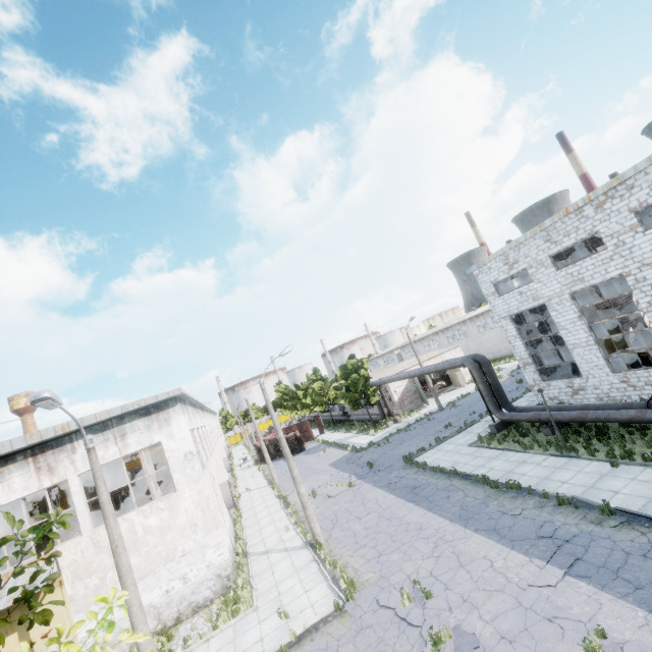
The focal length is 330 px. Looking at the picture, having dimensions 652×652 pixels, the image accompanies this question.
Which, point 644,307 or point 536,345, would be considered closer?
point 644,307

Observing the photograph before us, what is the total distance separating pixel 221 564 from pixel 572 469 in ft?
55.5

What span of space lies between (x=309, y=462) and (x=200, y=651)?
23854mm

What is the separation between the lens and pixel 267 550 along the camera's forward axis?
61.2 ft

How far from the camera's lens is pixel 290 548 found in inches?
699

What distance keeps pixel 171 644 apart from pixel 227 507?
10158 mm

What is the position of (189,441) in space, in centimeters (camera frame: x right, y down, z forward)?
(-708, 602, 1697)

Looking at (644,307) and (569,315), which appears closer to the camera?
(644,307)

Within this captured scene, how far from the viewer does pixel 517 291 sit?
22.4 m

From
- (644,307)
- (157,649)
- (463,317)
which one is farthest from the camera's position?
(463,317)

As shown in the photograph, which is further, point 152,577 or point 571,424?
point 571,424

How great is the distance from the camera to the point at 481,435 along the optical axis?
21.4 meters

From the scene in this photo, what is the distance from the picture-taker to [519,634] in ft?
27.1

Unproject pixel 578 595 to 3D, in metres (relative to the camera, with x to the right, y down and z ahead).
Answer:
(6.66, 7.12, 8.62)

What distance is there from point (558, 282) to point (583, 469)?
1091 cm

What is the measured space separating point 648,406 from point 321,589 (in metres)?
16.3

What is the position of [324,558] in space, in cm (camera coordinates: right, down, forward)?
(-7, 1045, 1463)

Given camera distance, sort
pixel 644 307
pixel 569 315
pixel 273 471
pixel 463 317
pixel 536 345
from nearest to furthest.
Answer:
pixel 644 307 → pixel 569 315 → pixel 536 345 → pixel 273 471 → pixel 463 317

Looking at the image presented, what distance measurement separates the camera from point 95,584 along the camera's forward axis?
14477mm

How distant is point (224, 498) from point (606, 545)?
861 inches

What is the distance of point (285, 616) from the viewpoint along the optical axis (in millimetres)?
12305

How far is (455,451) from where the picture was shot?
2178 centimetres

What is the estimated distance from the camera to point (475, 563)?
11.2 metres
